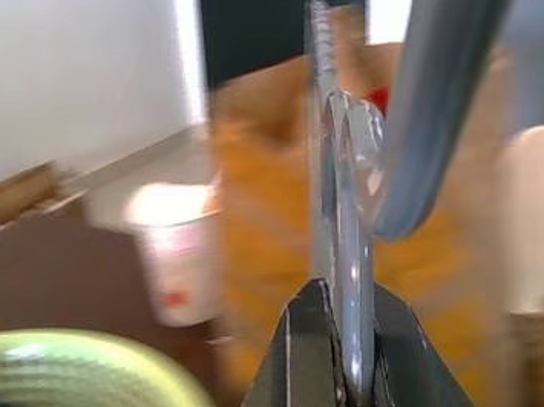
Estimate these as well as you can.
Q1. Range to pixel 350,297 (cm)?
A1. 8.1 centimetres

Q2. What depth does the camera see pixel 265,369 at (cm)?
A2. 7.9 centimetres

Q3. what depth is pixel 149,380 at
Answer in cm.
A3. 39.7 centimetres

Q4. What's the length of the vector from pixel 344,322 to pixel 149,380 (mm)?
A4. 343 millimetres

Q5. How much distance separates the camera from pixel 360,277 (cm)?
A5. 8.1 centimetres

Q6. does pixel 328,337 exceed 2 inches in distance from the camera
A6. yes

